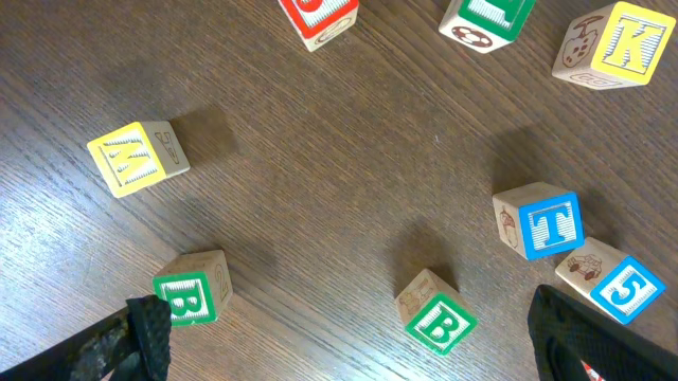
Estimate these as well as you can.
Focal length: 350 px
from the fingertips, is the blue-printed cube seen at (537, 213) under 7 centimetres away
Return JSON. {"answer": false}
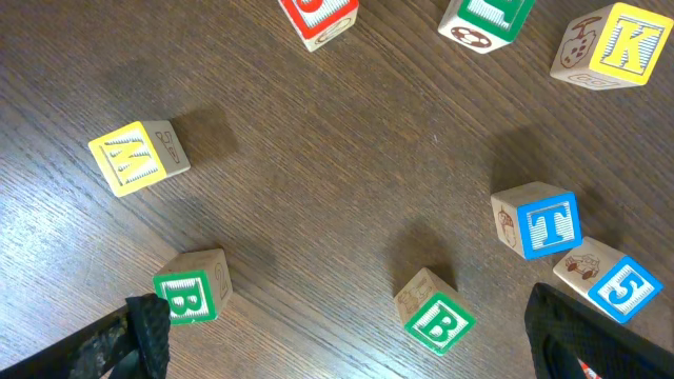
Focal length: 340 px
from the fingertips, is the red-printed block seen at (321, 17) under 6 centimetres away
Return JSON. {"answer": false}
